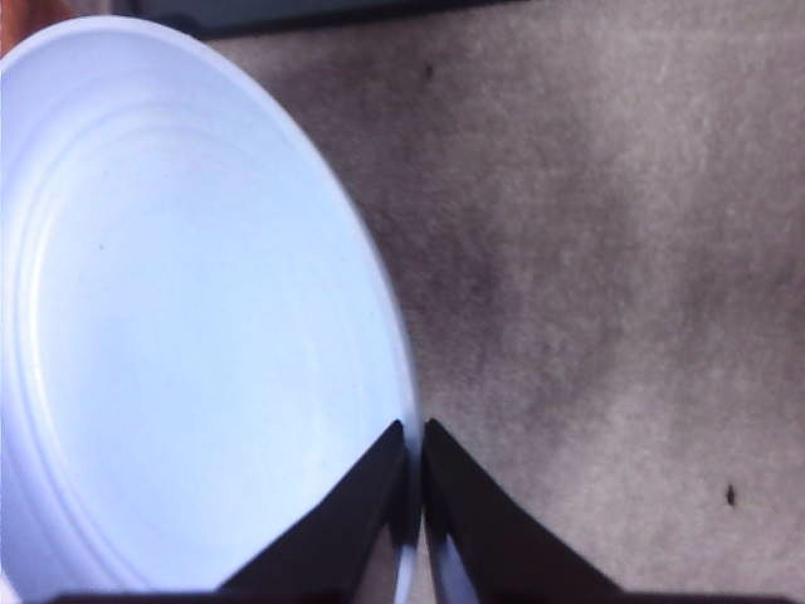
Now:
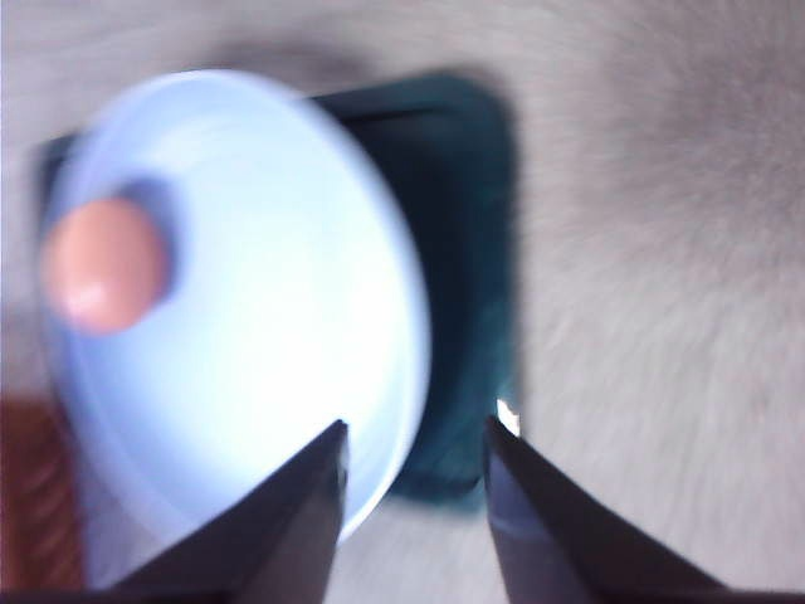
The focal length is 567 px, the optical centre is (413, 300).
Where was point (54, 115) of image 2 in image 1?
out of view
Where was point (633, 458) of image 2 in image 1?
out of view
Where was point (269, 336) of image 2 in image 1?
out of view
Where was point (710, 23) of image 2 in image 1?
out of view
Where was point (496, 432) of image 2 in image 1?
on the gripper
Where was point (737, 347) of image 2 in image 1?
out of view
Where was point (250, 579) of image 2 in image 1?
on the gripper
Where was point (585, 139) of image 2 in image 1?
out of view
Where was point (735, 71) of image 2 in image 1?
out of view
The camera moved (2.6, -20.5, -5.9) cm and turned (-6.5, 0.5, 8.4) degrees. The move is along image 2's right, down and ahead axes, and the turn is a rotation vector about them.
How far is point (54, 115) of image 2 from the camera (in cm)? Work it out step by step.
Same point in image 1: out of view, so can't triangulate
Depth by eye ≈ 31.5 cm
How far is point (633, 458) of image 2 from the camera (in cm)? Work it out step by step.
Same point in image 1: out of view, so can't triangulate
Depth by eye ≈ 19.4 cm
